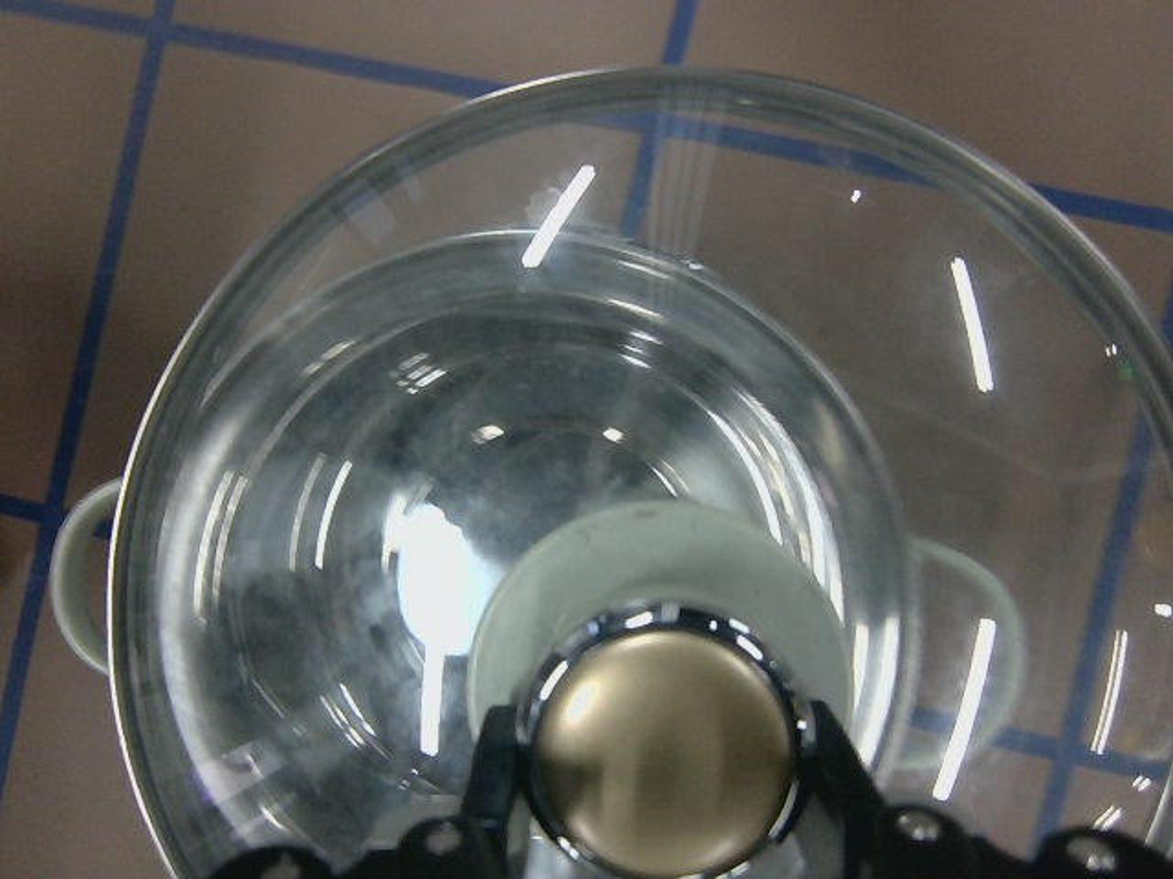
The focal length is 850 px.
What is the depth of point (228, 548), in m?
0.201
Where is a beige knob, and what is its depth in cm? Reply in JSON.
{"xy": [666, 749], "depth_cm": 13.4}
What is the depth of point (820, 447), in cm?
23.2
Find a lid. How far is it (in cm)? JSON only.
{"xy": [743, 297], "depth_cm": 23.0}
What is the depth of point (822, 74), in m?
0.377
